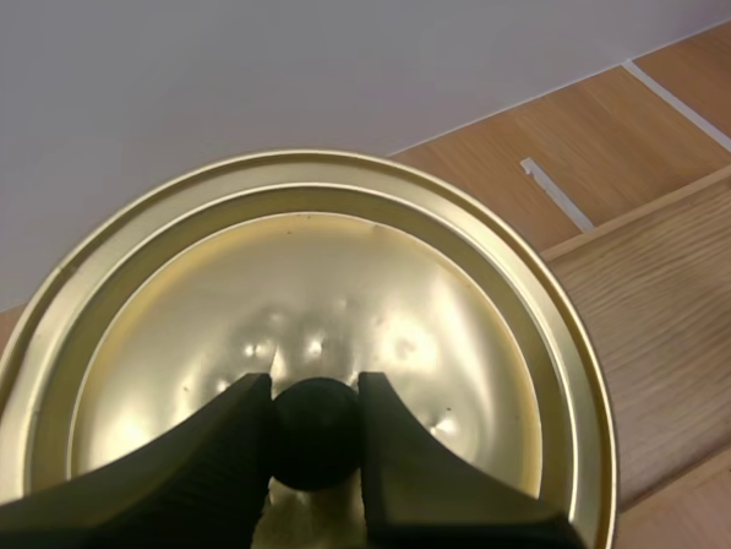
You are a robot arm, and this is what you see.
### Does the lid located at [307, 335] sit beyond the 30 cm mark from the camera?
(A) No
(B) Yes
(A) No

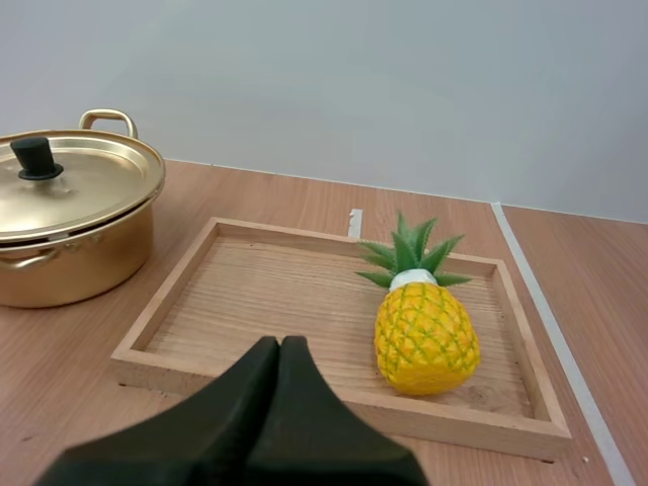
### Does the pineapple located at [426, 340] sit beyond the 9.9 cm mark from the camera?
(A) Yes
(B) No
(A) Yes

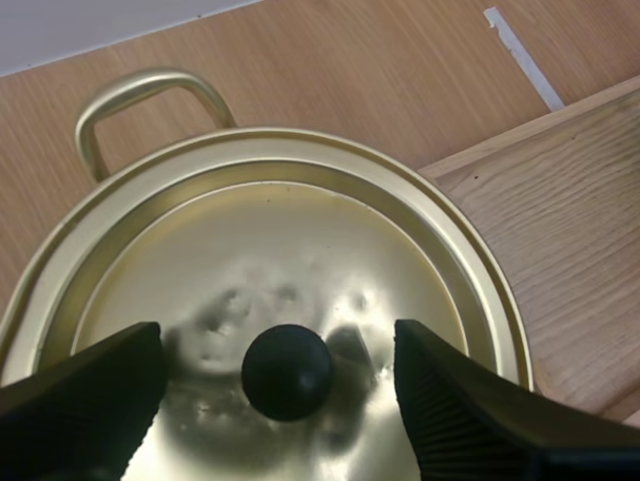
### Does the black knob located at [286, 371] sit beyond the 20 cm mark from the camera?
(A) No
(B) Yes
(A) No

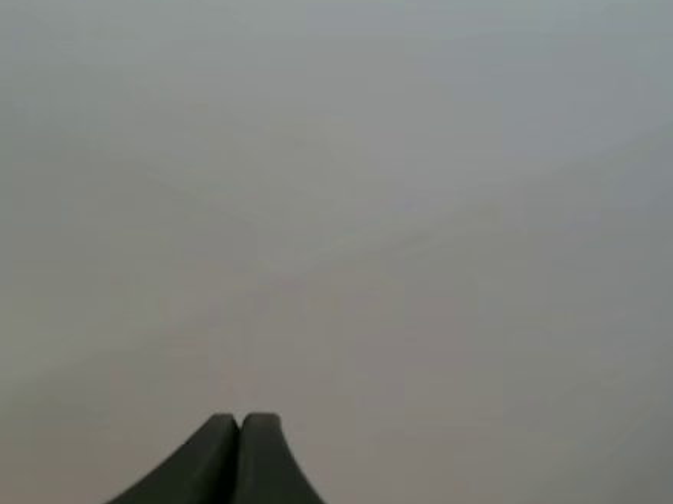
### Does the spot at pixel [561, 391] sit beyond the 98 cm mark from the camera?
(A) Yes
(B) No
(B) No

